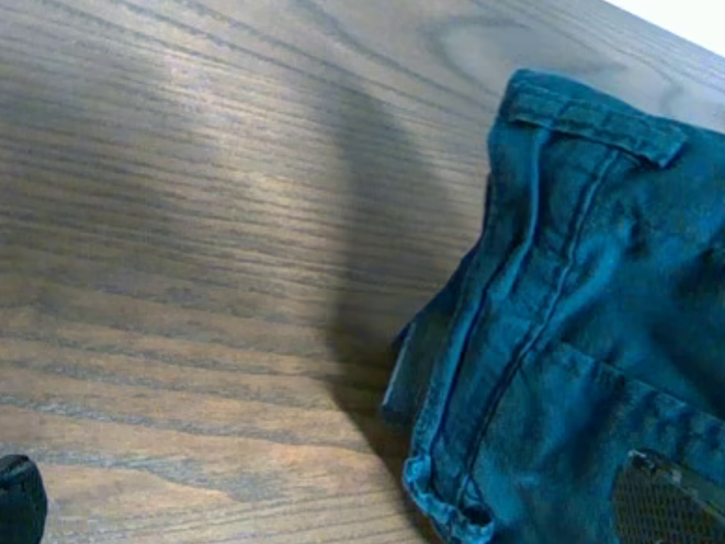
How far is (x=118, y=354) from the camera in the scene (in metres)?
0.213

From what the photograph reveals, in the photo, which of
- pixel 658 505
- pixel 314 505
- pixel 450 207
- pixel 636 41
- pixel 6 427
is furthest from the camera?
pixel 636 41

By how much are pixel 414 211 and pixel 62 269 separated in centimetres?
17.1

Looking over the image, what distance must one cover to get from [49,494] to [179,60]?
18.3 centimetres

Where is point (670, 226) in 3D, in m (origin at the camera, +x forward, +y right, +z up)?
(0.202, 0.100, 0.015)

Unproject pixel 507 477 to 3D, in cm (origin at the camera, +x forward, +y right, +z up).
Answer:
(21.2, 5.0, -7.1)

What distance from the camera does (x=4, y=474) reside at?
83mm

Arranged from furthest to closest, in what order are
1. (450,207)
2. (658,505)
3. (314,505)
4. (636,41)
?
(636,41)
(450,207)
(314,505)
(658,505)

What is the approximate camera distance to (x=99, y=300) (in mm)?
215

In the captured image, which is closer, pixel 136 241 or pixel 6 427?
pixel 6 427

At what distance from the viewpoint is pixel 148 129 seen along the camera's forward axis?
246mm

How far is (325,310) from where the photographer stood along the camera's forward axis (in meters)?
0.266

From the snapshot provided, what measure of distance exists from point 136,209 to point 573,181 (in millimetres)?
161

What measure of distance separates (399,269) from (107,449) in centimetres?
15.4

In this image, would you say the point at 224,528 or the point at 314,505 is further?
the point at 314,505

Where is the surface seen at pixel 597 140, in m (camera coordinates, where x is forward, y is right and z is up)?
(0.208, 0.079, 0.044)

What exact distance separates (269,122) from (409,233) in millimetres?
87

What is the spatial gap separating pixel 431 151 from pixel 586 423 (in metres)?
0.179

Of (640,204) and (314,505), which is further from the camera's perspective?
(314,505)

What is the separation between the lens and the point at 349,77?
1.040 ft

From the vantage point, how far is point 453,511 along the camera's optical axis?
0.219 metres

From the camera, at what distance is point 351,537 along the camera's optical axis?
23.9 cm

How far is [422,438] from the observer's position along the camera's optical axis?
219mm
